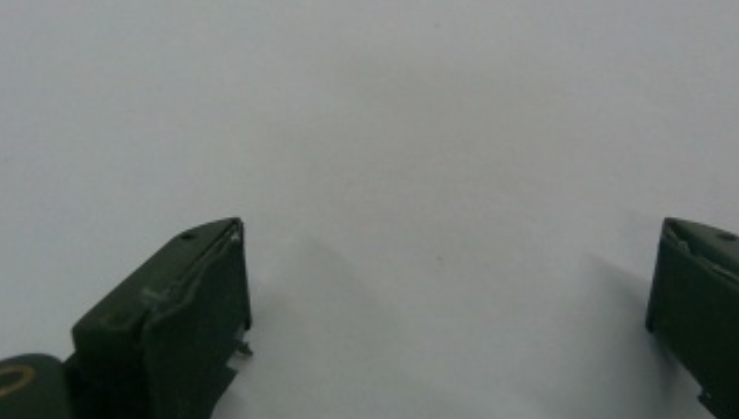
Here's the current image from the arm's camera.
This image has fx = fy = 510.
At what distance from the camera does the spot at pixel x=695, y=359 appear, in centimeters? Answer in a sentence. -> The estimated depth of the spot at pixel x=695, y=359 from the camera is 7.4 cm.
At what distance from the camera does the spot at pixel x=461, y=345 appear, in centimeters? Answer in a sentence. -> The estimated depth of the spot at pixel x=461, y=345 from the camera is 10.1 cm.
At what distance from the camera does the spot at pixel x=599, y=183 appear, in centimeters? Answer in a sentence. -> The estimated depth of the spot at pixel x=599, y=183 from the camera is 11.7 cm.
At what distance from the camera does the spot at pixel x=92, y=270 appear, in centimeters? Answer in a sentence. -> The estimated depth of the spot at pixel x=92, y=270 from the camera is 11.4 cm.
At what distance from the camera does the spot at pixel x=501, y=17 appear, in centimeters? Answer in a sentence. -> The estimated depth of the spot at pixel x=501, y=17 from the camera is 14.7 cm.
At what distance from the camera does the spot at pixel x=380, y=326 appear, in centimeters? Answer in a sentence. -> The estimated depth of the spot at pixel x=380, y=326 from the camera is 10.4 cm.
